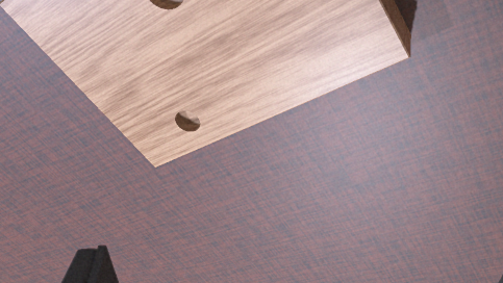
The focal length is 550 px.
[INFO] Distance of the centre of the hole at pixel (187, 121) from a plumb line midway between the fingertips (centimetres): 6.5 cm
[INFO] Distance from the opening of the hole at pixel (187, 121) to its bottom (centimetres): 0.5 cm
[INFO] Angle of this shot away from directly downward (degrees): 41 degrees
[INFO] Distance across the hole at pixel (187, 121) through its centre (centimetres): 1.0 cm
